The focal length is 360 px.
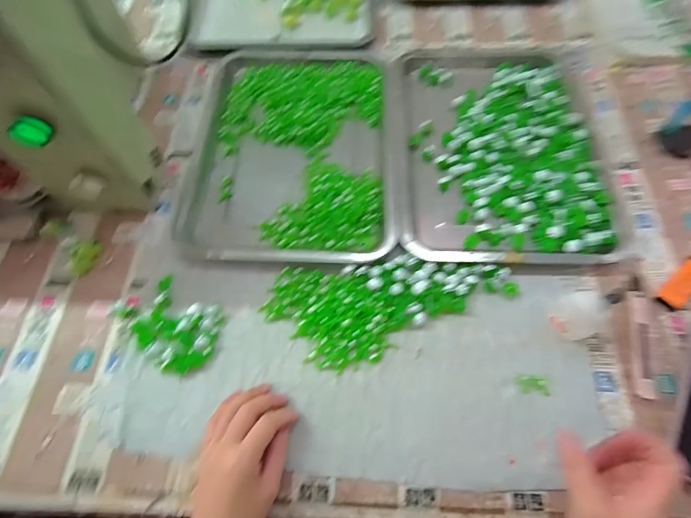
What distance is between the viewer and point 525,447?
340 mm

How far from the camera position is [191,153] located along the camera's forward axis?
0.478 m

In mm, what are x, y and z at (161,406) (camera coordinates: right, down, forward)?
(-180, 145, 352)

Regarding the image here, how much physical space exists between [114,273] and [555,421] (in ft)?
1.639

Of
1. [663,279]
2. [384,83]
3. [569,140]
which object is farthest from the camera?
[384,83]

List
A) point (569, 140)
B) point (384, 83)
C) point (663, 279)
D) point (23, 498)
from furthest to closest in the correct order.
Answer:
point (384, 83) → point (569, 140) → point (663, 279) → point (23, 498)

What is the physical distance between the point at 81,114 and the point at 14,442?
12.48 inches

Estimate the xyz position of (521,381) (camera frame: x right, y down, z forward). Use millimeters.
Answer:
(176, 123, 358)

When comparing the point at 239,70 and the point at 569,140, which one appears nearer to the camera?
the point at 569,140

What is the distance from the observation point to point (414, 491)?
0.324 m

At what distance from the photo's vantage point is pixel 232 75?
0.540 metres

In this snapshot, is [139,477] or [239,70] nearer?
[139,477]

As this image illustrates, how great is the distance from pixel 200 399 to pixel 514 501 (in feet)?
1.012

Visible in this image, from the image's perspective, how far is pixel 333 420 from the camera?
34.9 centimetres

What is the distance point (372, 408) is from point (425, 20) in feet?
2.019

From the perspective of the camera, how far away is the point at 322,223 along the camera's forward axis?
429 millimetres

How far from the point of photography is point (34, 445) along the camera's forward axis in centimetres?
33.9

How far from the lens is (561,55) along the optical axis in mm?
558

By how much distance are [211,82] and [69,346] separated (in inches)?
15.93

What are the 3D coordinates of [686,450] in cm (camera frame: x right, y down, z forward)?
(31.8, 17.9, 33.4)

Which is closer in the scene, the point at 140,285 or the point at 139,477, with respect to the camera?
the point at 139,477

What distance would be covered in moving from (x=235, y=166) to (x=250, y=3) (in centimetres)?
35.5

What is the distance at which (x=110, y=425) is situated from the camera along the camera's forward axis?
34.6 centimetres
